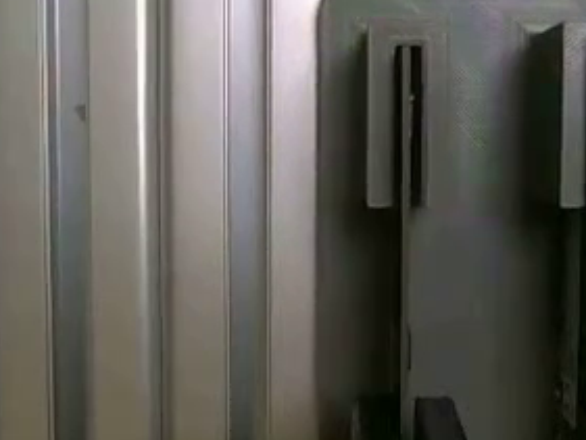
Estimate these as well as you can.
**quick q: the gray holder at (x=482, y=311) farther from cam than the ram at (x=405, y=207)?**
Yes.

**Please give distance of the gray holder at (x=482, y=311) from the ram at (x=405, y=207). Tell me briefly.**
Approximately 0.040 m.

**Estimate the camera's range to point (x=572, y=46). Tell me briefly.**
The camera is 0.149 m from point (x=572, y=46).

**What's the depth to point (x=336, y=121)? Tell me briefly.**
Approximately 0.178 m.

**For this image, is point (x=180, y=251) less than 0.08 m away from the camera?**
No.

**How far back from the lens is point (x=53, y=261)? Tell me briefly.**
Point (x=53, y=261) sits about 0.188 m away.

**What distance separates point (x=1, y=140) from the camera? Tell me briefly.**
Estimated at 0.186 m.

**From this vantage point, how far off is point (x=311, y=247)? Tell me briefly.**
Somewhere near 0.183 m.

